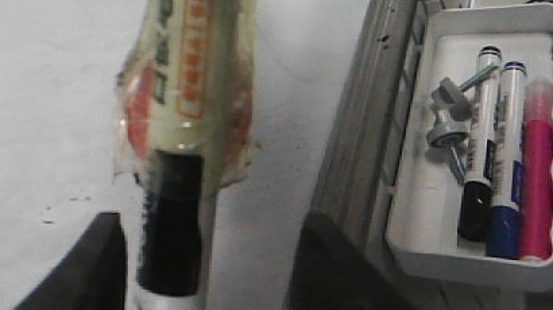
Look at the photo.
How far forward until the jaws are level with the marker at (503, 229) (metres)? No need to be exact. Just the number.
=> 0.21
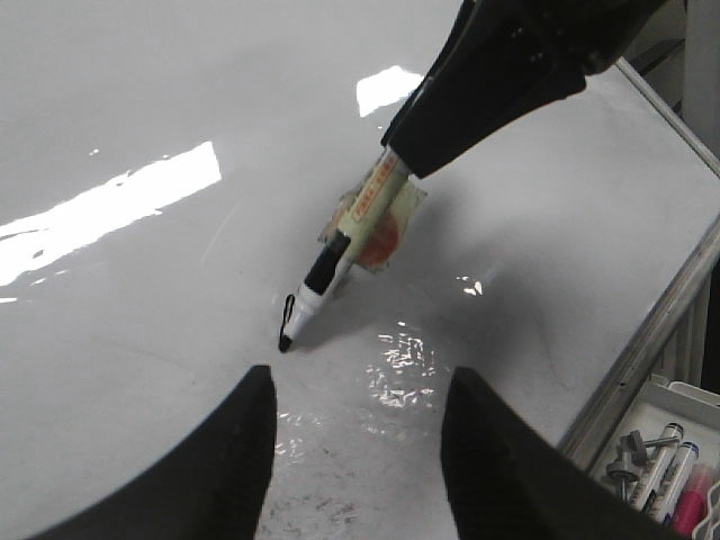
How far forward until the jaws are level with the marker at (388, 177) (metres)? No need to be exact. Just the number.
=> 0.12
